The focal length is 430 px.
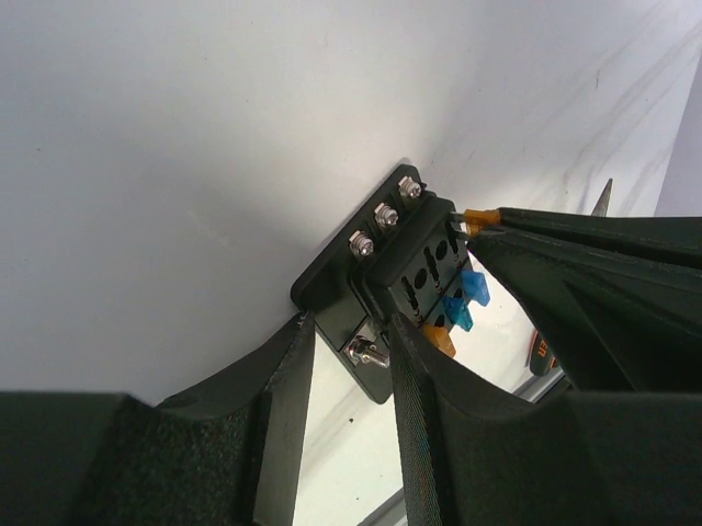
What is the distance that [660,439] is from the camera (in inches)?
1.24

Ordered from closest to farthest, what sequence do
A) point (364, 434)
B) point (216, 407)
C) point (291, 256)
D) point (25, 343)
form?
point (216, 407), point (25, 343), point (291, 256), point (364, 434)

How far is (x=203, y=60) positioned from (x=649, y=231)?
0.425 ft

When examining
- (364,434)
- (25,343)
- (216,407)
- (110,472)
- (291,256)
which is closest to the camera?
(110,472)

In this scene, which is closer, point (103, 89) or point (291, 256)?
point (103, 89)

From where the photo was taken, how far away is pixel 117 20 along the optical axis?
0.288ft

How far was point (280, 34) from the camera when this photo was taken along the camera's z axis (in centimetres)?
11.4

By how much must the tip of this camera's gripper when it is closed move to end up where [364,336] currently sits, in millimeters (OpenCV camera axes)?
(11, 10, 17)

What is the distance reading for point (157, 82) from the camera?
9.6 centimetres

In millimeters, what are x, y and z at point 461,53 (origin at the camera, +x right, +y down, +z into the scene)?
(45, -86, 173)

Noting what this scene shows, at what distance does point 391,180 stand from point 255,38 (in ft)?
0.223

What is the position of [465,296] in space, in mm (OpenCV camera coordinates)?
(49, 13, 182)

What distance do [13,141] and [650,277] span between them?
149 mm

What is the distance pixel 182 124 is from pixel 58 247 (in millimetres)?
39

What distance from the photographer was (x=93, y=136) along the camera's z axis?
90 millimetres

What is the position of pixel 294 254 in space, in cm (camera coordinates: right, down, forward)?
(-1.8, -0.3, 13.9)

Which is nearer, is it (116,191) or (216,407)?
(216,407)

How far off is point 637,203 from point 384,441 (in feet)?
1.442

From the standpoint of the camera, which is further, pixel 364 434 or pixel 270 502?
pixel 364 434

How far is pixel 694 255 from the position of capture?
11.3cm

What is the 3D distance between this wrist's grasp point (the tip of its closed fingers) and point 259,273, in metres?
0.033

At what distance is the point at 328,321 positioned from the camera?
0.494 feet

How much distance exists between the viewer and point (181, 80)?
0.327ft

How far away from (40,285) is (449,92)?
15.4 centimetres

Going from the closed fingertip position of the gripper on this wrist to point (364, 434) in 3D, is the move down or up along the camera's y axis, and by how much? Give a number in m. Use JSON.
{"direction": "down", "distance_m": 0.061}

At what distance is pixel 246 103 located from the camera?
0.112 metres

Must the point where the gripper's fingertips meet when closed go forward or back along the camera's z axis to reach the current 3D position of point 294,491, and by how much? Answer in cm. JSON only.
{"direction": "back", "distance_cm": 3.2}
